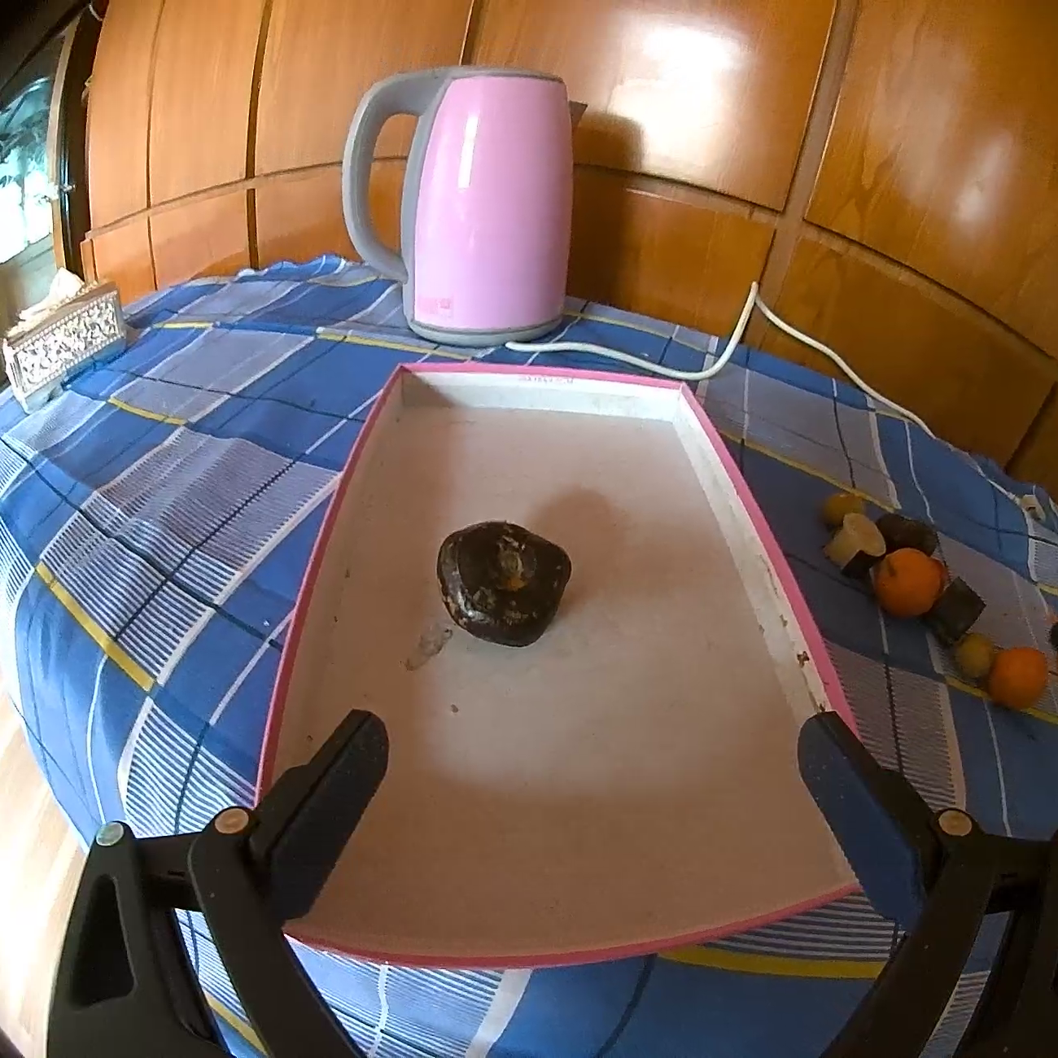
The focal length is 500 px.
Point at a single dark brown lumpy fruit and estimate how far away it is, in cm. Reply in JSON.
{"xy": [504, 583], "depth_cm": 17.5}
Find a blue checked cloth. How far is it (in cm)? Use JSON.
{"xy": [190, 505], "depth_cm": 20.8}
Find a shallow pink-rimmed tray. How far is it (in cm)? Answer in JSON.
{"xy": [336, 522], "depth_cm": 18.6}
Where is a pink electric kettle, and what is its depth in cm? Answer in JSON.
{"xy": [487, 204], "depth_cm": 29.3}
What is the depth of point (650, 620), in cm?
20.5
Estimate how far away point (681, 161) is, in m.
0.376
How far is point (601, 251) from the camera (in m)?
0.467
